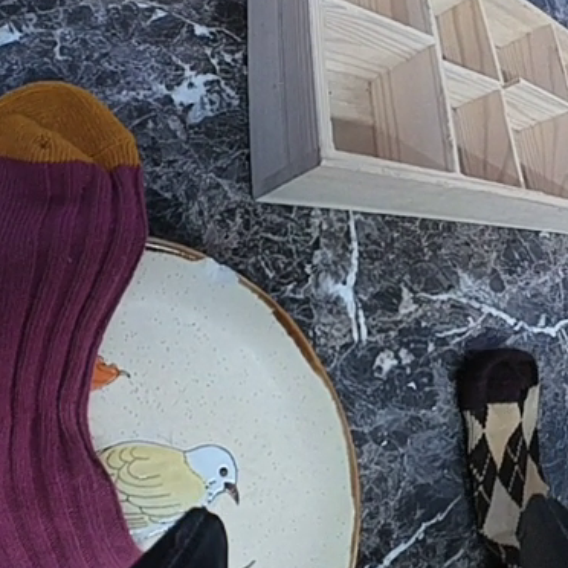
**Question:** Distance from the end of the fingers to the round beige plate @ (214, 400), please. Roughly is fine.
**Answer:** ~5 inches

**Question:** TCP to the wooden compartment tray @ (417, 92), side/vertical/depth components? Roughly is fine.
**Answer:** Right 1 inch; up 2 inches; forward 8 inches

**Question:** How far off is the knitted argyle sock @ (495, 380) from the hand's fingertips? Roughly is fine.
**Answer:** ~9 inches

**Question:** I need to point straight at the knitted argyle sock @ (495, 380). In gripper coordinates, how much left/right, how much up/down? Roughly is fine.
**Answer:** Right 3 inches; down 4 inches

